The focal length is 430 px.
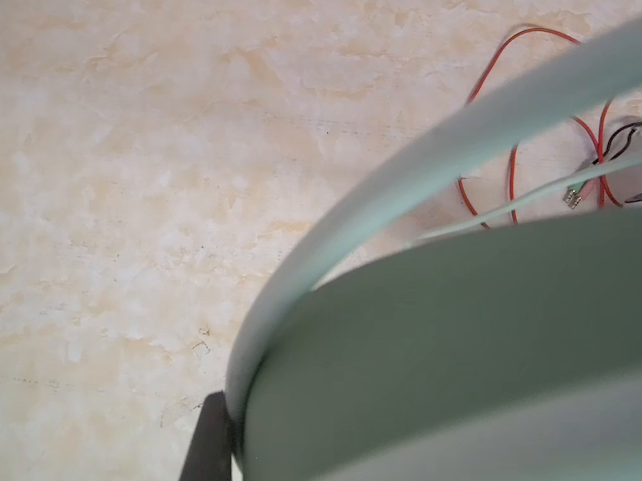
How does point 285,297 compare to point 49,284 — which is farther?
point 49,284

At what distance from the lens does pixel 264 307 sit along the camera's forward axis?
8.0 cm

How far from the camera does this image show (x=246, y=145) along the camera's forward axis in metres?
0.440

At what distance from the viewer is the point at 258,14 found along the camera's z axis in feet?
1.517

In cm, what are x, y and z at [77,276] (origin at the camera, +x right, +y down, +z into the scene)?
(-23.7, 3.4, 39.0)

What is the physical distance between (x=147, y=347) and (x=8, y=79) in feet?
1.020

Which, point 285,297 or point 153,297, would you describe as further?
point 153,297

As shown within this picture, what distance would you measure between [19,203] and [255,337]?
1.395ft

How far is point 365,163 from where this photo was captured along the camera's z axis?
1.512 ft

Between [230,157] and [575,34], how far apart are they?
16.35 inches

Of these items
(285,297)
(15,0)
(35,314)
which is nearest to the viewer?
(285,297)

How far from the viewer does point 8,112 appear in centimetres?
39.3

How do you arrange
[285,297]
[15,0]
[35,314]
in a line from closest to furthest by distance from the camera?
[285,297] < [35,314] < [15,0]

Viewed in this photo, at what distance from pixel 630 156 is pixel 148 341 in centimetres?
51.8

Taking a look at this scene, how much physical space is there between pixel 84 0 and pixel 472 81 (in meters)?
0.450

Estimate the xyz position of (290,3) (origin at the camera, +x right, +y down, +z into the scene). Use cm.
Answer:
(-3.5, -25.8, 47.2)

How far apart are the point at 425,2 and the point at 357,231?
0.517 metres

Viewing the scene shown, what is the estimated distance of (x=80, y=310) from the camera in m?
0.387

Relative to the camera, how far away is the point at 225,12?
455mm

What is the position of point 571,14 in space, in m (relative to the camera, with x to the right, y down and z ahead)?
(0.284, -0.248, 0.532)

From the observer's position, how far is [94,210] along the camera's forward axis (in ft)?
1.313

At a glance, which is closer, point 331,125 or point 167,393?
point 167,393

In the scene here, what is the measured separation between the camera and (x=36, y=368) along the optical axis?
374 millimetres
